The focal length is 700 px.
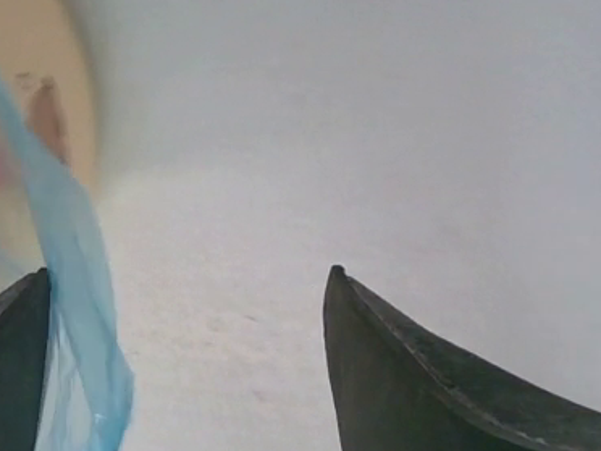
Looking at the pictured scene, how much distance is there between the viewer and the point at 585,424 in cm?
8.1

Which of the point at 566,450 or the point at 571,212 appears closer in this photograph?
the point at 566,450

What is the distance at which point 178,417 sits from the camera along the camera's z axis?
0.341 m

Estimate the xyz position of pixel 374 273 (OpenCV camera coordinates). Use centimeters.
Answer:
(2.8, 1.9, 28.6)

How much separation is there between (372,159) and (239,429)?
5.89 inches

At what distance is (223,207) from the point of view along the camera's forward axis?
290 mm

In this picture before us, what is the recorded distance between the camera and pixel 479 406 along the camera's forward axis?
85mm

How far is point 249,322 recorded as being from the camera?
0.309m

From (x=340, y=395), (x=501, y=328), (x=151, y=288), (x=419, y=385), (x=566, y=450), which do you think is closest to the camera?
(x=566, y=450)

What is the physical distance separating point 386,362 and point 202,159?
190mm

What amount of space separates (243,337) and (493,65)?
15.3 centimetres

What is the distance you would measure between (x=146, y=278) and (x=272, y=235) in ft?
0.217

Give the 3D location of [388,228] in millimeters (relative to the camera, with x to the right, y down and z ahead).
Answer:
(33, 1, 277)

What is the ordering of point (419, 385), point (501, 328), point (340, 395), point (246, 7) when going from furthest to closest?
point (501, 328)
point (246, 7)
point (340, 395)
point (419, 385)

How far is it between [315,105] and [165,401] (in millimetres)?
167

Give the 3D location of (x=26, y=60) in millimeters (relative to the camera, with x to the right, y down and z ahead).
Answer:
(-117, -71, 283)

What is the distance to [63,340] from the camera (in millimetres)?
332

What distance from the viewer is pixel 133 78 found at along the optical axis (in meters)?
0.276

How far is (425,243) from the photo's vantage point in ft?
0.905

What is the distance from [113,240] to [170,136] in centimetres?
6.0

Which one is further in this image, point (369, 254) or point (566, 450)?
point (369, 254)

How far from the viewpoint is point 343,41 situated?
252 millimetres

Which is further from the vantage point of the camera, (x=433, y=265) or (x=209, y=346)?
(x=209, y=346)
